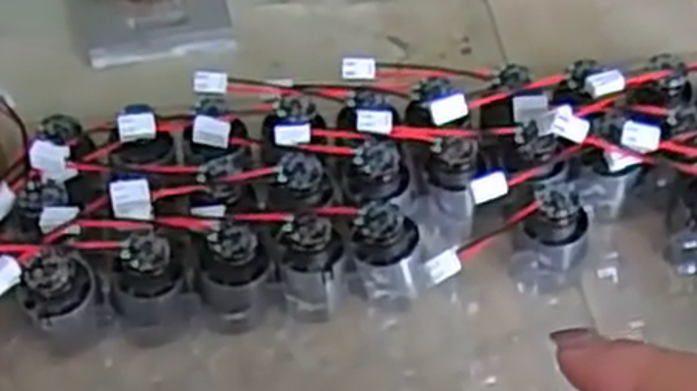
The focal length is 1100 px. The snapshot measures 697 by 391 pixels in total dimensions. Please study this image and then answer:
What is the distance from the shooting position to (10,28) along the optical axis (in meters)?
0.547

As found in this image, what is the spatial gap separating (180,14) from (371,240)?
18.9cm

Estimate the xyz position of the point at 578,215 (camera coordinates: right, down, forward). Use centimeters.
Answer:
(9.1, 0.8, 43.1)

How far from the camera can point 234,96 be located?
46.6cm

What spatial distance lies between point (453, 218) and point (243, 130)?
0.097 metres

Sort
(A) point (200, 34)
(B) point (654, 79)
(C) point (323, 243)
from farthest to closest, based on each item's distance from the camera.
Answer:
(A) point (200, 34) > (B) point (654, 79) > (C) point (323, 243)

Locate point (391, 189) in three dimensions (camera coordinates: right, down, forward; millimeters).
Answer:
(18, -2, 451)

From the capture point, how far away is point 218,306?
429 mm

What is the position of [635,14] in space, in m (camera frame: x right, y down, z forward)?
(0.145, -0.091, 0.553)

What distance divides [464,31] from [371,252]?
171 mm

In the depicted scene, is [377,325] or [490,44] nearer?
[377,325]

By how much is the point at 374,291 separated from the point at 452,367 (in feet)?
0.138

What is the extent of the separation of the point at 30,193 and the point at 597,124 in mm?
231

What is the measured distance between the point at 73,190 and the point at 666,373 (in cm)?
27.1

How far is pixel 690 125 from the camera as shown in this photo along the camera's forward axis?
1.481 ft

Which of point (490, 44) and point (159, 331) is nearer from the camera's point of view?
point (159, 331)

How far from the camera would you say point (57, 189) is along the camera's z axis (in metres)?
0.435

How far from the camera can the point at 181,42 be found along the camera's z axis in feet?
1.769

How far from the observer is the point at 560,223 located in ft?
1.410

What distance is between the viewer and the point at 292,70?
54.2 cm

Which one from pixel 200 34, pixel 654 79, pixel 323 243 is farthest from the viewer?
pixel 200 34

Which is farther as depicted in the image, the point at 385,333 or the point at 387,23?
the point at 387,23

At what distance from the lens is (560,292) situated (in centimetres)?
44.0
